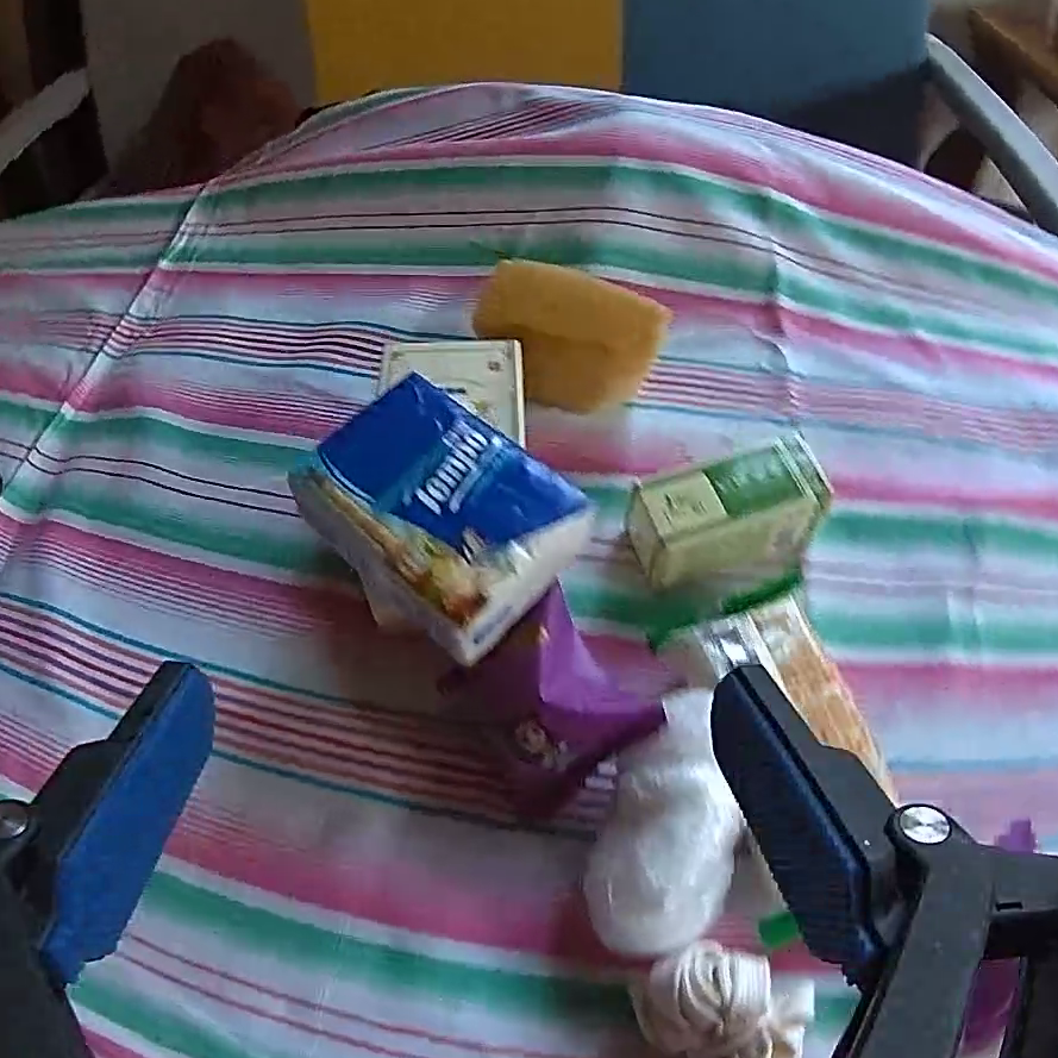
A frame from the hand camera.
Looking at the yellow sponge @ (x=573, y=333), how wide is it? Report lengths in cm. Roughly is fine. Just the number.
7
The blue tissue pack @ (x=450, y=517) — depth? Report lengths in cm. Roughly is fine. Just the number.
18
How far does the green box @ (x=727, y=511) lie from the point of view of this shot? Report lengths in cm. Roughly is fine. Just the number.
21
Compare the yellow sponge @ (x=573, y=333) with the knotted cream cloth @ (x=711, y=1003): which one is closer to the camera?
knotted cream cloth
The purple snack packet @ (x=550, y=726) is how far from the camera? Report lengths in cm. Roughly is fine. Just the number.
18
